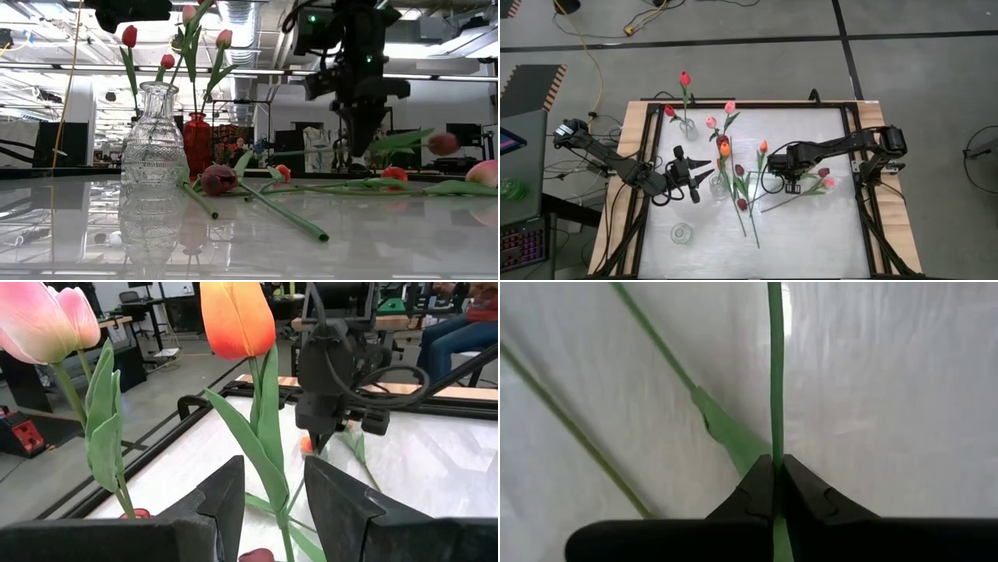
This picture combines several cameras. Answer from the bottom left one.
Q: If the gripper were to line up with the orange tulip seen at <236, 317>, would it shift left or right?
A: The answer is left.
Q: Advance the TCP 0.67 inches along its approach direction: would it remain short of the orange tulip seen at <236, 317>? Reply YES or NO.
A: YES
